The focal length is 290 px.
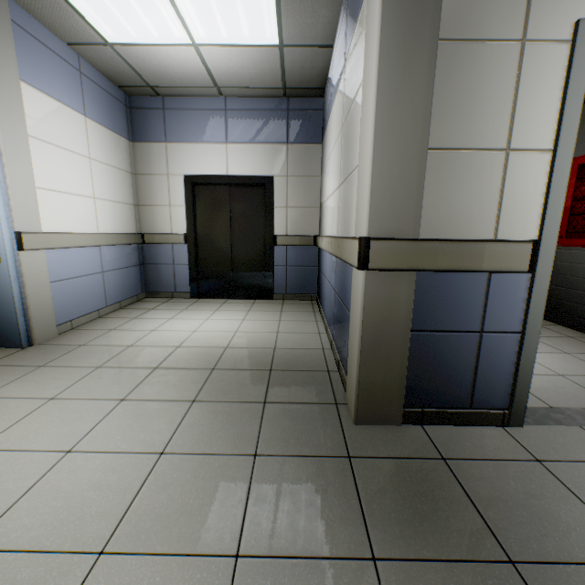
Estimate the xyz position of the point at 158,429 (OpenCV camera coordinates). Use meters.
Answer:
(-0.81, 0.82, 1.76)

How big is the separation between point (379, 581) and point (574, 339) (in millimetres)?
3879

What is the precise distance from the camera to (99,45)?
342cm

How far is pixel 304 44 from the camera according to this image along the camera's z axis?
131 inches

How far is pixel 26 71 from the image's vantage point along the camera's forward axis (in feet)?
9.52

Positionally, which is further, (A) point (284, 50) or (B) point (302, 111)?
(B) point (302, 111)

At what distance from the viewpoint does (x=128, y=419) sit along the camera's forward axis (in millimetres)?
1851

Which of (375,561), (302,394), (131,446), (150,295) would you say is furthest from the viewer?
(150,295)

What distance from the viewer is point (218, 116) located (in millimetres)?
4715

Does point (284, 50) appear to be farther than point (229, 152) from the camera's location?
No

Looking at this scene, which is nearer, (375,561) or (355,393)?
(375,561)

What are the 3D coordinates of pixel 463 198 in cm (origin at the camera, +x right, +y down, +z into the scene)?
(93, -51, 159)

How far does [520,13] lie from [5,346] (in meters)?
4.58

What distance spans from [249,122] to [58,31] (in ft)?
7.95

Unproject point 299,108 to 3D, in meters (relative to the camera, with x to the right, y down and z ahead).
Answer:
(0.11, -2.95, 4.68)

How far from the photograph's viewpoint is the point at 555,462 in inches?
60.8

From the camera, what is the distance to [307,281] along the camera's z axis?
522 cm

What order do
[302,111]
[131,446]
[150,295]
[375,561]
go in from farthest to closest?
[150,295]
[302,111]
[131,446]
[375,561]

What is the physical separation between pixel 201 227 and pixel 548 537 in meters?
5.23

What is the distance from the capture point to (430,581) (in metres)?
1.00

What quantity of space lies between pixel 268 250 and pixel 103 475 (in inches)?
159

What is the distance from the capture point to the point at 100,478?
4.60 feet

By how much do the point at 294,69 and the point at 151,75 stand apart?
1.99 m
